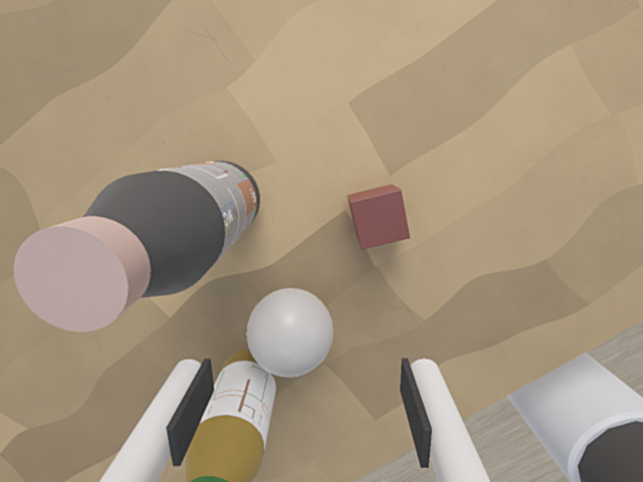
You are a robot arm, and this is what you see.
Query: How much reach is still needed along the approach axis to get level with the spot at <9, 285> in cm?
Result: 12.2 cm.
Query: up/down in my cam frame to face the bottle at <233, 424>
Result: Down.
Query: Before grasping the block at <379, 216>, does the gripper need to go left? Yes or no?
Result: No.
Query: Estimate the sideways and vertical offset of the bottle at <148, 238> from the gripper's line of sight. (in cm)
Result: 4.8 cm left and 5.3 cm up.
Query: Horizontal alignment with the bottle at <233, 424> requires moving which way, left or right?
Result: Left.
